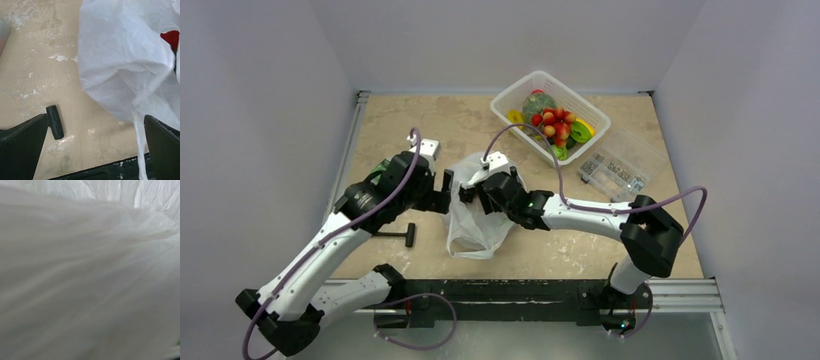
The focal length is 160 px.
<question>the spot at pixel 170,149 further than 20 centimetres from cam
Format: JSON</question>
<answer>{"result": false}</answer>
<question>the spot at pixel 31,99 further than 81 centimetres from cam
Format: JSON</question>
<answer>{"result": false}</answer>
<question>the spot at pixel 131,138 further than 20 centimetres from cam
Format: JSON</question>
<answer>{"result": true}</answer>
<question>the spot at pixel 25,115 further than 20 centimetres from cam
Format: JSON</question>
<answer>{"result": true}</answer>
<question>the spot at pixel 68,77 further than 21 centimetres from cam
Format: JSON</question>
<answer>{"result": true}</answer>
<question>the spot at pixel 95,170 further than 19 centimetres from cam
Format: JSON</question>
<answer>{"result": true}</answer>
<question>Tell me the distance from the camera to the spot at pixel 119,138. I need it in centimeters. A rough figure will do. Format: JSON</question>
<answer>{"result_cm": 36}</answer>
